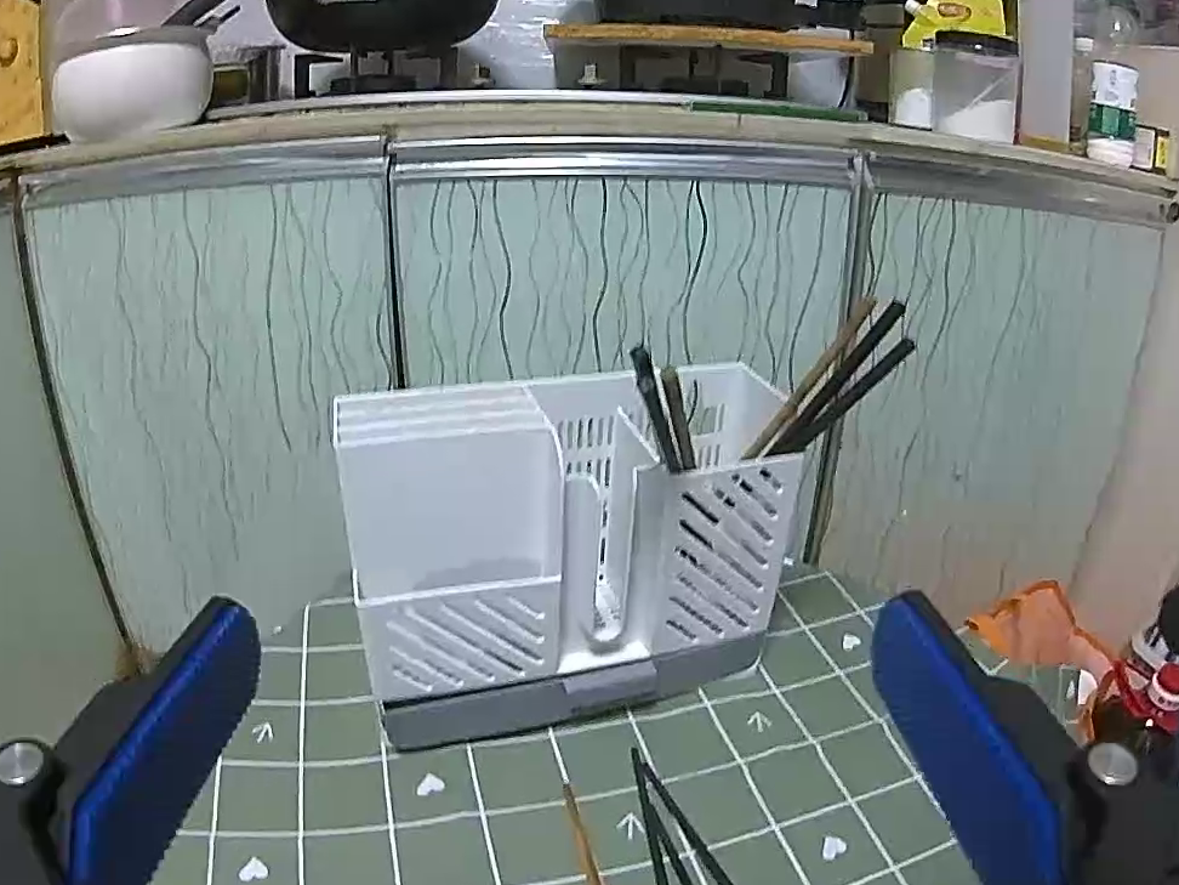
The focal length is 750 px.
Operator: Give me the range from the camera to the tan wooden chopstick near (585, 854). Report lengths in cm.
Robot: The depth is 32.3 cm.
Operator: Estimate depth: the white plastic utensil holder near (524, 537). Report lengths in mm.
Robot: Roughly 371 mm from the viewpoint.
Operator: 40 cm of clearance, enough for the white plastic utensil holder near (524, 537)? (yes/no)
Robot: yes
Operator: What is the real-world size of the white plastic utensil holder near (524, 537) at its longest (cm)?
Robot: close to 23.7 cm
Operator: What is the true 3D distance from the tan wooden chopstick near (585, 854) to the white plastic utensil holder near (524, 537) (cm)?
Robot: Estimated: 16.7 cm.
